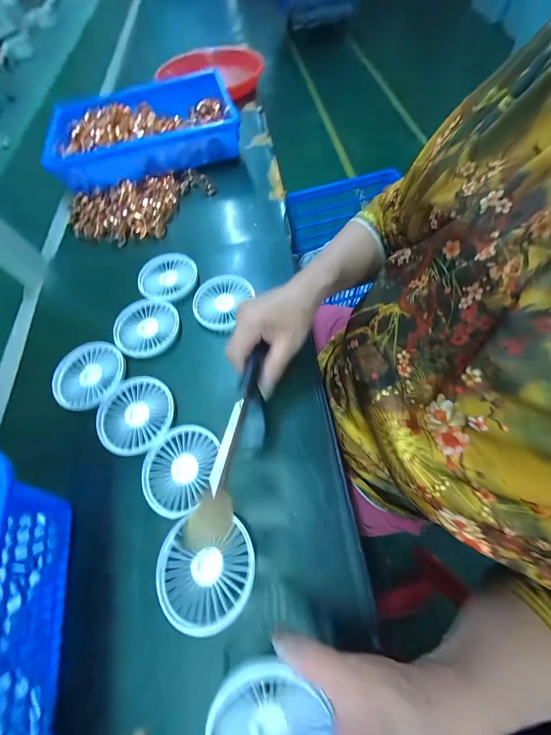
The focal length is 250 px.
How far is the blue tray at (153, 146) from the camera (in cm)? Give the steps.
Opposite edges: (41, 156), (238, 114)
Physical span ≈ 42.4 cm
Span in pixels = √((238 - 41)² + (156 - 114)²) = 201 px
Distance from the camera = focal length × physical span / span in pixels = 250 × 42.4 / 201 = 52.7 cm
